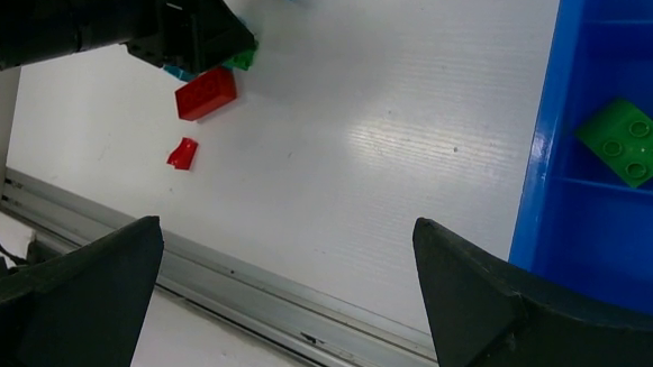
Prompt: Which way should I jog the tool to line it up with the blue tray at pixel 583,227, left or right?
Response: right

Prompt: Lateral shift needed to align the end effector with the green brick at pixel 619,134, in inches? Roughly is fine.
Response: 7 in to the right

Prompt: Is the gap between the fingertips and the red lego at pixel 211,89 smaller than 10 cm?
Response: no

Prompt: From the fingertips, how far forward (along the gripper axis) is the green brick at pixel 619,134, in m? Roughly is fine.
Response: 0.09 m

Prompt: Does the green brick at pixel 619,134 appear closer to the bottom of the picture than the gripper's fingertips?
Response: no

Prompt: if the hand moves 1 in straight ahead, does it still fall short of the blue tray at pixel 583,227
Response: yes

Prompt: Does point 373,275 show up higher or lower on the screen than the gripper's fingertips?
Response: lower

